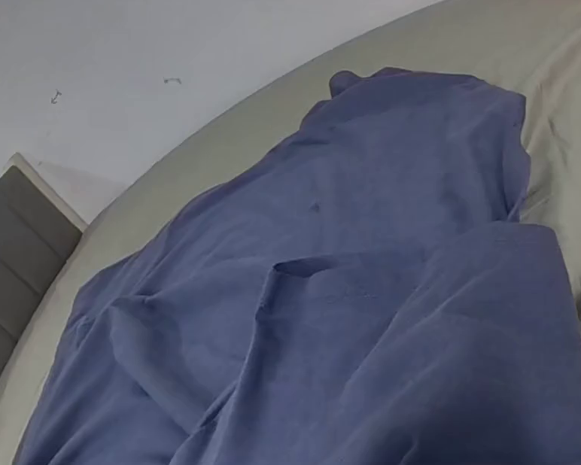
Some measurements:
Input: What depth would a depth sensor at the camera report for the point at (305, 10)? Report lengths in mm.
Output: Around 1054mm
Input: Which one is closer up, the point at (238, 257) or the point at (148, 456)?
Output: The point at (148, 456)
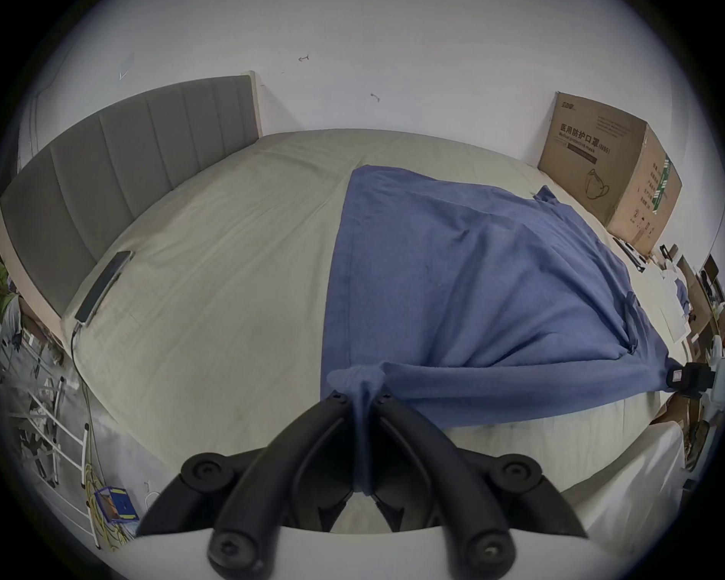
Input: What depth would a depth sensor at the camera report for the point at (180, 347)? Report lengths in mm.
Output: Around 149mm
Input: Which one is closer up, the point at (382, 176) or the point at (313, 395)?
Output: The point at (313, 395)
